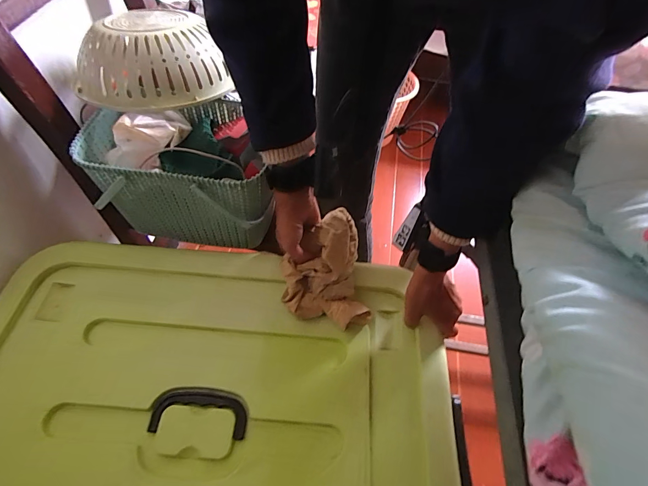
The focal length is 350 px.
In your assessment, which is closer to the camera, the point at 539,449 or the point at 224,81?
the point at 539,449

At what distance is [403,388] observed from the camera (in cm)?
47.1

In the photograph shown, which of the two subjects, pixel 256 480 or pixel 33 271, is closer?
pixel 256 480

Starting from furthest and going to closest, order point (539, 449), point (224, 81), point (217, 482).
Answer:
1. point (224, 81)
2. point (217, 482)
3. point (539, 449)

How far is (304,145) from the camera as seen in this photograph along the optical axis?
428 mm

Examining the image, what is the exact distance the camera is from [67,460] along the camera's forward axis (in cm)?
41.1

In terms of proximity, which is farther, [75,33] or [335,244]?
[75,33]

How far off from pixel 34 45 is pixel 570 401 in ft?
2.352

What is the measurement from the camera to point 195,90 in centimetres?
51.0

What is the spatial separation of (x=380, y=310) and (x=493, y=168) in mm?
280

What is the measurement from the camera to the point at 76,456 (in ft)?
1.360

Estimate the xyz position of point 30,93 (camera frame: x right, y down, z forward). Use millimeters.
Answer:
(-368, -188, 438)

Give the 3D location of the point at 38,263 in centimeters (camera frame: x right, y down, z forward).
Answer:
(-43.7, 3.2, 53.5)

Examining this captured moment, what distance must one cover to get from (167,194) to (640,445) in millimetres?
505

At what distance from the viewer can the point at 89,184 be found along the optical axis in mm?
572

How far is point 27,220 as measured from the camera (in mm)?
536

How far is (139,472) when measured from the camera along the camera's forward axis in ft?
1.346

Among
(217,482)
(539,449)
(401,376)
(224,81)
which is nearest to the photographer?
(539,449)

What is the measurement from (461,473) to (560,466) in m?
0.228

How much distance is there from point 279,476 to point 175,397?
0.166 m

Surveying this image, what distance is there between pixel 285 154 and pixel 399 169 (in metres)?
0.830

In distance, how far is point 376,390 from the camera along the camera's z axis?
18.79 inches

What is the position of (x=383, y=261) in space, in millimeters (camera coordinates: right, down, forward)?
(181, 58, 1066)
